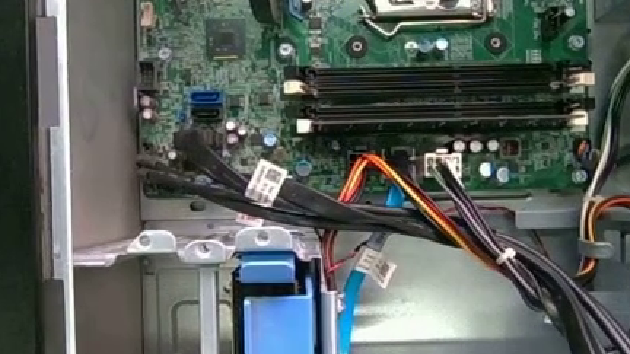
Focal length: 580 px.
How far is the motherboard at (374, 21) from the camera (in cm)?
31.5
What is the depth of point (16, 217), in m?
0.16
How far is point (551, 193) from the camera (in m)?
0.32
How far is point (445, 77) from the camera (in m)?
0.31
